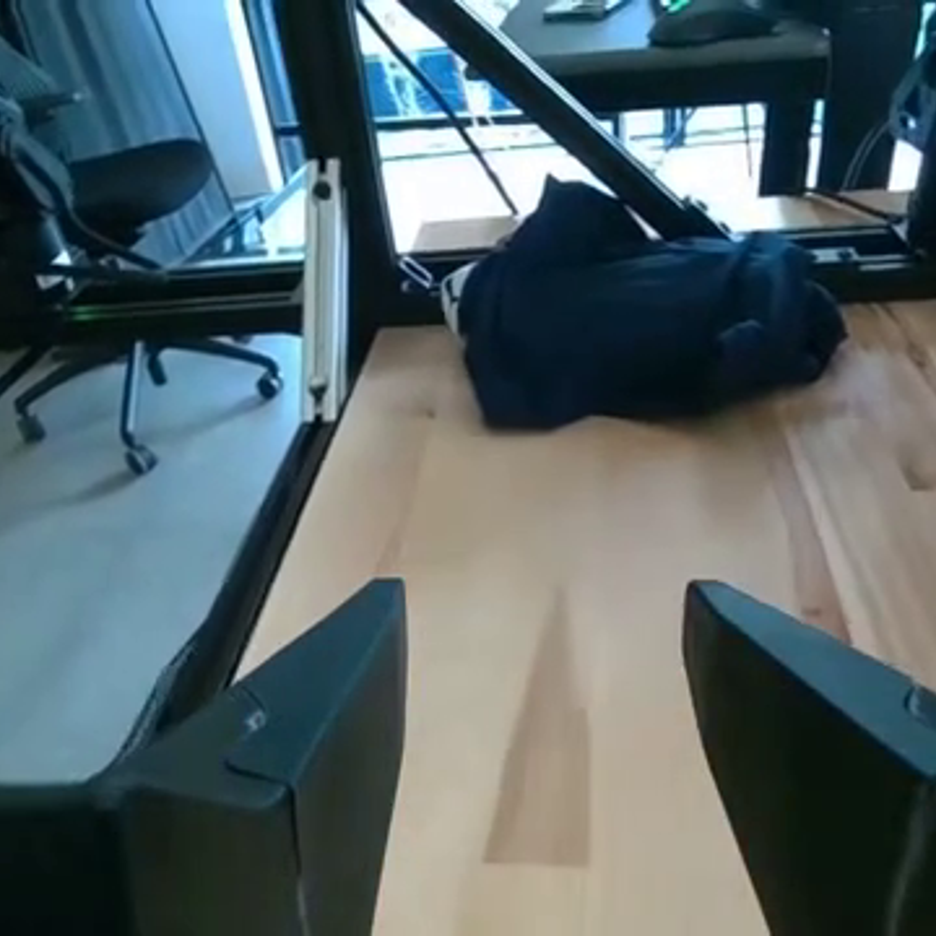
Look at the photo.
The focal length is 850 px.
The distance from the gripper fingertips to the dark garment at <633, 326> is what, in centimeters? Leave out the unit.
33.5
